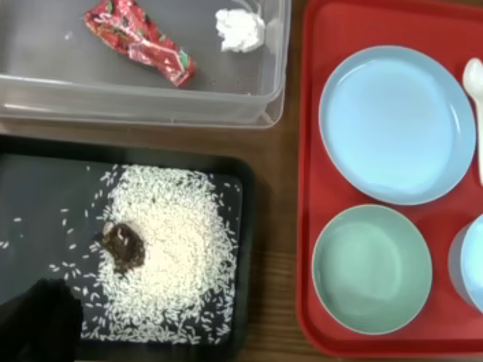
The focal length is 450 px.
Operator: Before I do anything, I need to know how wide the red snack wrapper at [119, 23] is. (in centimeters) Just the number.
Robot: 4.3
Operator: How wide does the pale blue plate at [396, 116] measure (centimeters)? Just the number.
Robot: 18.0
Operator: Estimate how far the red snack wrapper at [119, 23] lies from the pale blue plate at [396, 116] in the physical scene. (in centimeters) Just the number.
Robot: 32.1
